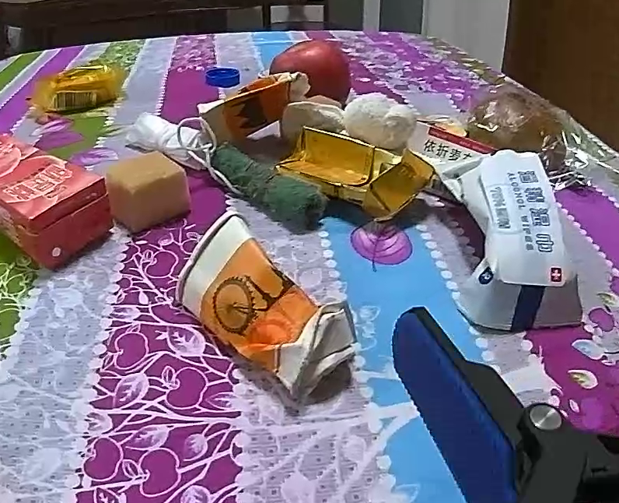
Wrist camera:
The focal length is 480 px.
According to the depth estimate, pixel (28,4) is 102.5cm from the camera.
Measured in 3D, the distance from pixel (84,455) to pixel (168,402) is 4.3cm.
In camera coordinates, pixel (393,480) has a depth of 17.0cm.
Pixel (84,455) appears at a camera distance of 16.2cm.
